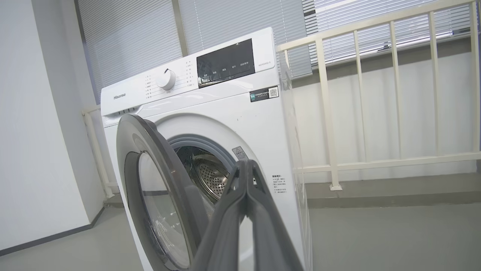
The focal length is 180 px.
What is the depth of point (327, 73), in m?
1.130
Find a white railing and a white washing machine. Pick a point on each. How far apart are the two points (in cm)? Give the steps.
White railing: at (358, 166), depth ~ 111.2 cm
White washing machine: at (209, 100), depth ~ 45.8 cm
Difference in the image plane ~ 84.3 cm
Depth difference = 111.2 - 45.8 = 65.4 cm
Total distance = sqrt(difference in the image plane**2 + depth difference**2) = sqrt(84.3**2 + 65.4**2) = 106.7 cm
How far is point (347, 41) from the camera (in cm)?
107.2
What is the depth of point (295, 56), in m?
1.149
